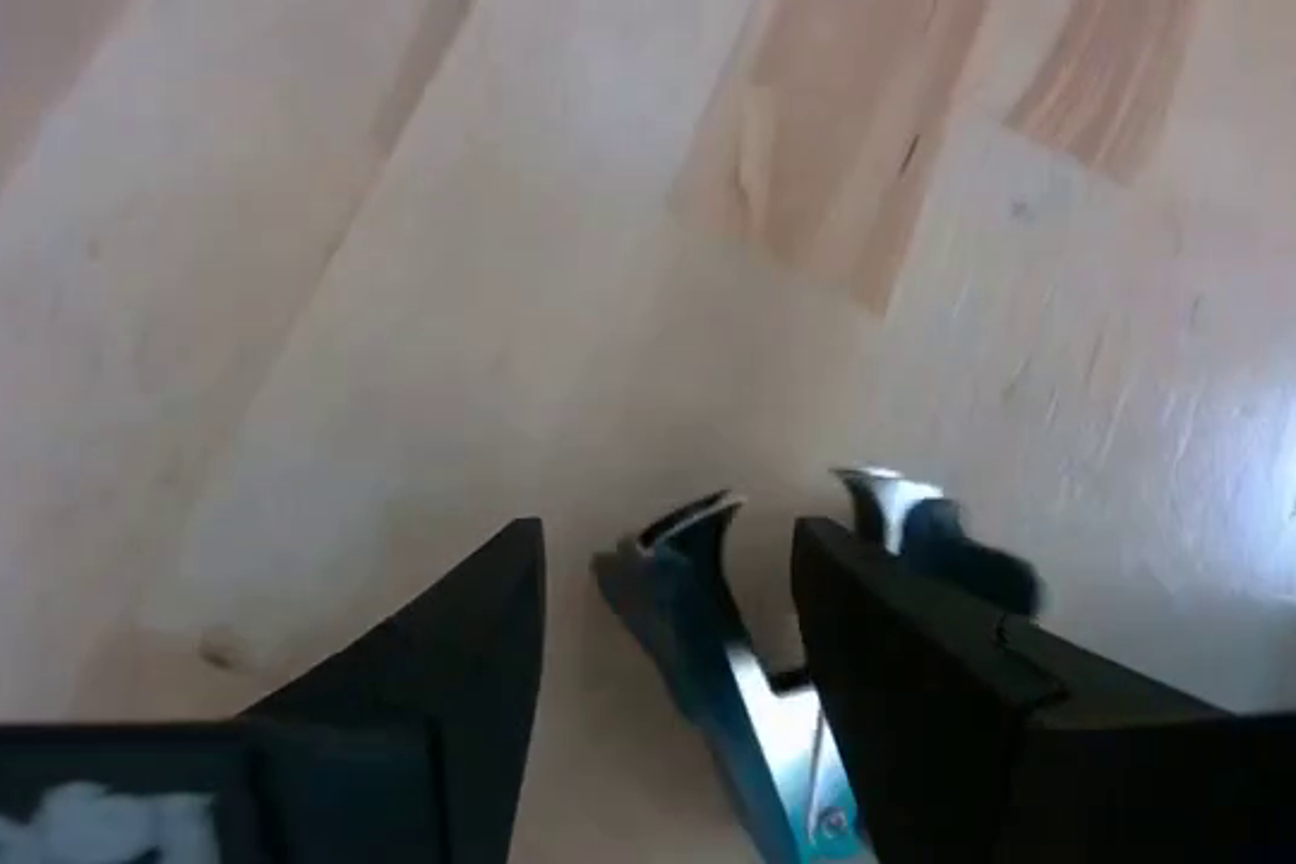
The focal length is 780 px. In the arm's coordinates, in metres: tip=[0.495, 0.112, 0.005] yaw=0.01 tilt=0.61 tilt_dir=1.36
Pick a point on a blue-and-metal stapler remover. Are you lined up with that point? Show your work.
Blue-and-metal stapler remover: at (747, 685)
Spot straight below the gripper: (687, 560)
Error right in the image ≈ 0.008 m
Error up in the image ≈ -0.016 m
Image right, in the arm's axes = (cos(yaw), sin(yaw)) = (cos(0.01), sin(0.01)) = (1.000, 0.010)
Image up, in the arm's axes = (-sin(yaw), cos(yaw)) = (-0.010, 1.000)
Move = error right × image right + error up × image up = 0.008 × (1.000, 0.010) + (-0.016) × (-0.010, 1.000) = (0.008, -0.016) m
Target = tip + move = (0.495, 0.112) + (0.008, -0.016) = (0.503, 0.096) m
Distance to move = √(0.008² + (-0.016)²) = 0.018 m
Lined up (within 0.02 m)? 0.018 < 0.02, so yes
